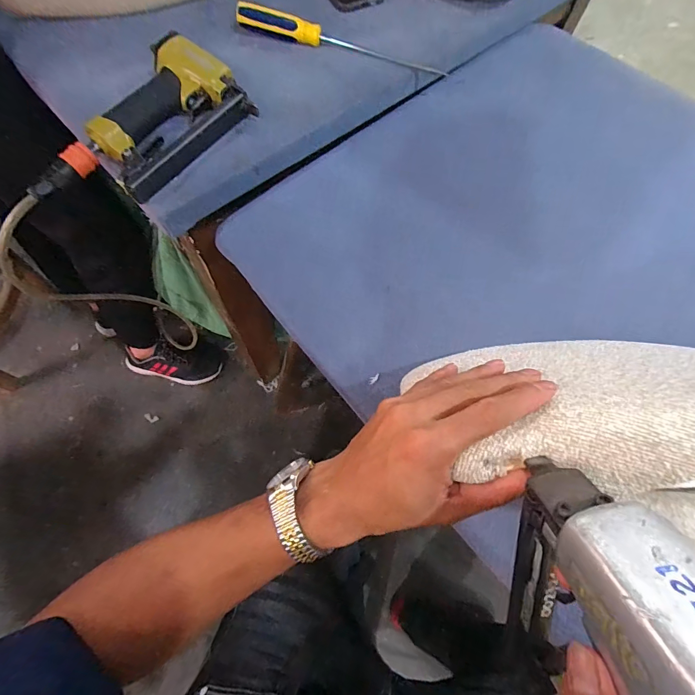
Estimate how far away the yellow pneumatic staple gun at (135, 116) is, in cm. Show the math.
Edges: (39, 199), (195, 44)
Actual size ≈ 24.7 cm
Apparent size = √((195 - 39)² + (199 - 44)²) = 220 px
Focal length ≈ 380 px
Distance from the camera = focal length · actual size / apparent size = 380 · 24.7 / 220 = 42.7 cm
